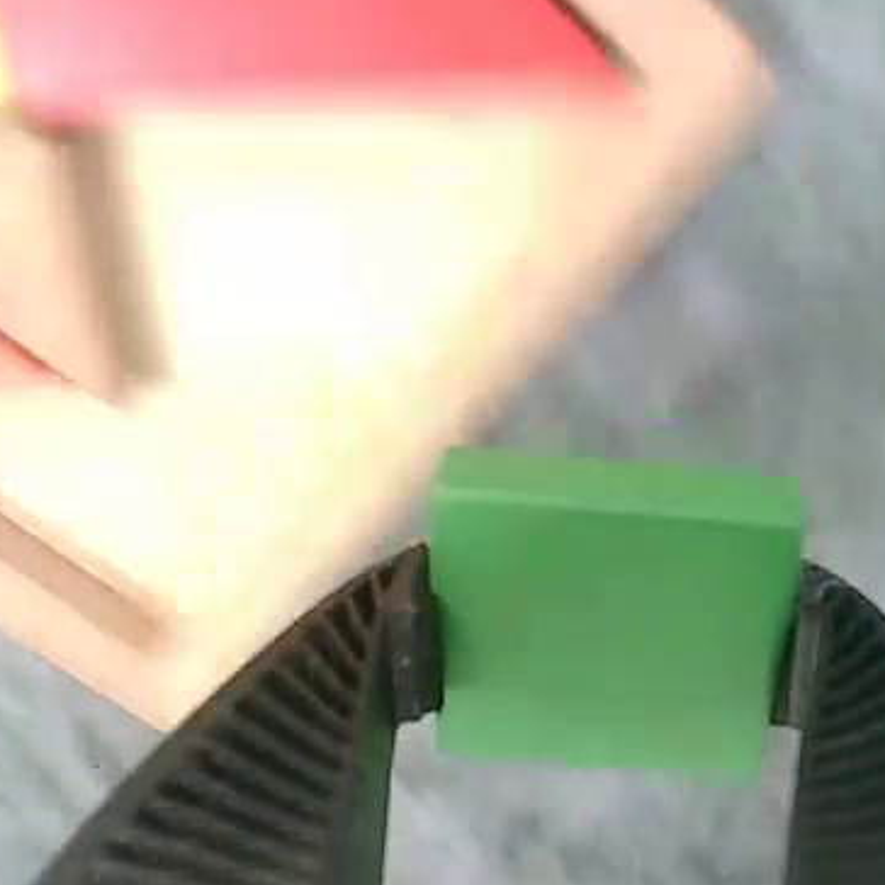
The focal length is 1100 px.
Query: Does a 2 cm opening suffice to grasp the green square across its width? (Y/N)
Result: N
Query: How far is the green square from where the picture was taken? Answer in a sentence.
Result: Seen from the camera, the green square lies at a depth of 11.6 cm.
